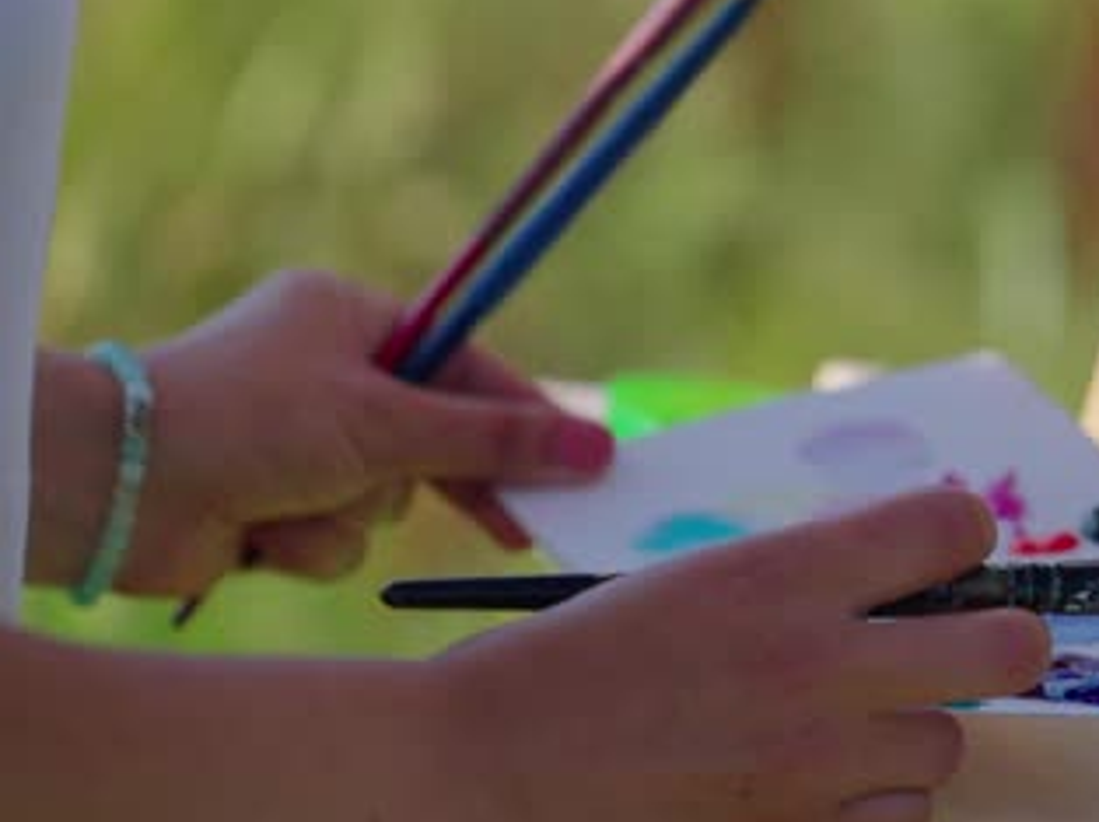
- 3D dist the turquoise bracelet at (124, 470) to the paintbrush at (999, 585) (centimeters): 26.1
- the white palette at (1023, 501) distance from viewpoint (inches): 42.2
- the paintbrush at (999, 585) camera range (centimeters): 93.8
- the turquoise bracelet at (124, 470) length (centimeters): 6.0
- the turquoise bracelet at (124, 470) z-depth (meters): 1.077
